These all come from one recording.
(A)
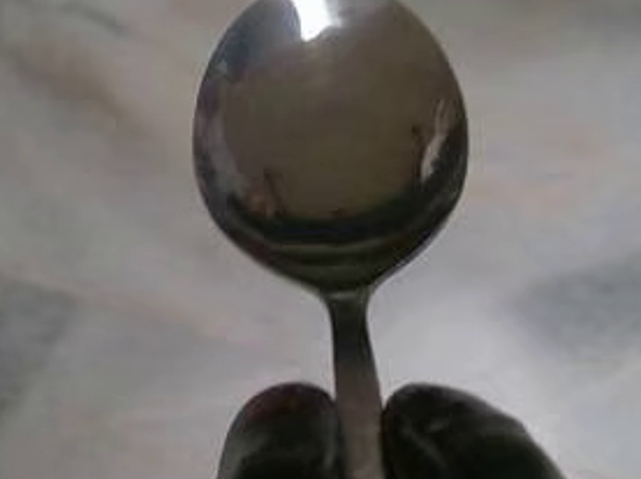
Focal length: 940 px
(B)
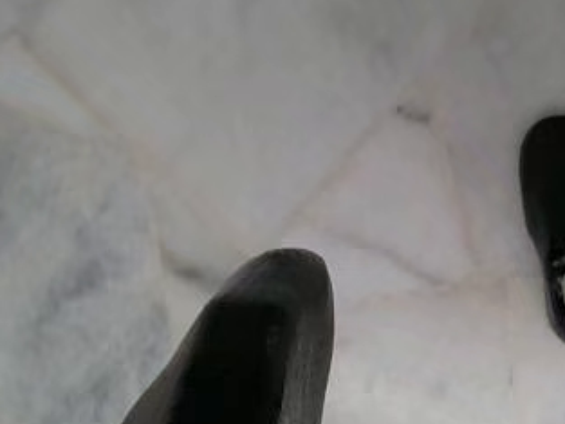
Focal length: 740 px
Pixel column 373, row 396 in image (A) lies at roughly 10 cm from the camera.
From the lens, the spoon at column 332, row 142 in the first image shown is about 12 cm away.
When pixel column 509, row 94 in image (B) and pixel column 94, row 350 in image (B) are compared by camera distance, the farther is pixel column 94, row 350 in image (B).
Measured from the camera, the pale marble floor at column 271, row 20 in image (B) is 69 cm away.
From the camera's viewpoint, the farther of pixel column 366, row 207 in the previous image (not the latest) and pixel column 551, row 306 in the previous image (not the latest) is pixel column 551, row 306 in the previous image (not the latest).
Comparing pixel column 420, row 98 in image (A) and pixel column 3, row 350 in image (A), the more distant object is pixel column 3, row 350 in image (A).
